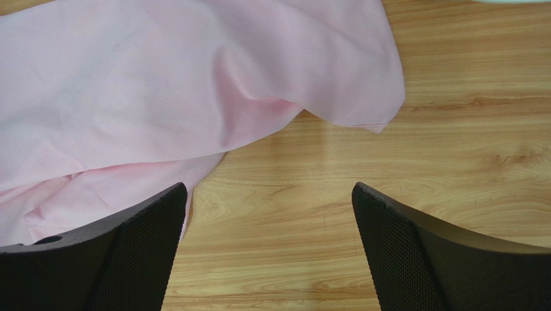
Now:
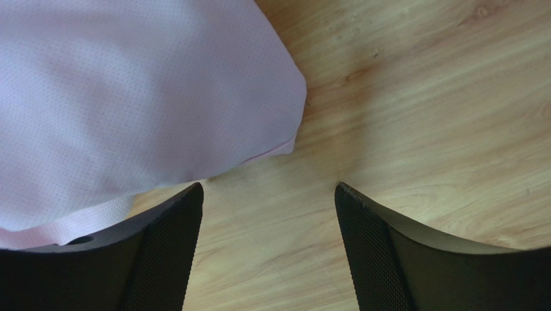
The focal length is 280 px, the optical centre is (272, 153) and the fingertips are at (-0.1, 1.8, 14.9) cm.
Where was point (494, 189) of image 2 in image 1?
[461, 195]
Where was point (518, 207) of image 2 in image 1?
[470, 211]
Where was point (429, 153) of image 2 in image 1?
[438, 162]
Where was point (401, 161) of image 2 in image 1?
[424, 161]
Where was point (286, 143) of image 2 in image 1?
[382, 124]
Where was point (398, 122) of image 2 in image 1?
[430, 139]
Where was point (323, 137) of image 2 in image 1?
[392, 133]
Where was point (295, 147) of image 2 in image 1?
[381, 131]
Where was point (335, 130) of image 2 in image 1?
[400, 131]
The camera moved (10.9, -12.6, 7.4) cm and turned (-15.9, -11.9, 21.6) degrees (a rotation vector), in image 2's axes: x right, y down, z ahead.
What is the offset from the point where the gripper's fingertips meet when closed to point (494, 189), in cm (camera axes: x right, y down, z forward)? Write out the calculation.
In image 1: (461, 195)
Lens distortion: small
Without the rotation = (461, 195) rotated by (15.9, 11.9, -21.6) degrees = (557, 16)
Parallax in y = 16 − 189 = -173 px
Pixels from centre = 16 − 153 = -137 px
Depth = (focal length × move down − pixels from centre × move ahead) / parallax = (280 × (-12.6) − (-137) × 7.4) / (-173) = (-3528 − (-1013.8)) / (-173) = -2514.2 / (-173) = 14.5 cm
Right of the camera ≈ 11.7 cm
Down from the camera ≈ 1.9 cm
Offset = (right, down, depth) − fingertips = (11.7, 1.9, 14.5) − (-0.1, 1.8, 14.9) = (11.8, 0.1, -0.4) cm
Between the fingers? no
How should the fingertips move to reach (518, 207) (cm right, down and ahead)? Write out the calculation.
In image 1: (470, 211)
Lens distortion: small
Without the rotation = (470, 211) rotated by (15.9, 11.9, -21.6) degrees = (573, 31)
Parallax in y = 31 − 207 = -176 px
Pixels from centre = 31 − 153 = -122 px
Depth = (focal length × move down − pixels from centre × move ahead) / parallax = (280 × (-12.6) − (-122) × 7.4) / (-176) = (-3528 − (-902.8)) / (-176) = -2625.2 / (-176) = 14.9 cm
Right of the camera ≈ 13.3 cm
Down from the camera ≈ 2.9 cm
Offset = (right, down, depth) − fingertips = (13.3, 2.9, 14.9) − (-0.1, 1.8, 14.9) = (13.4, 1.1, 0.0) cm
Between the fingers? no
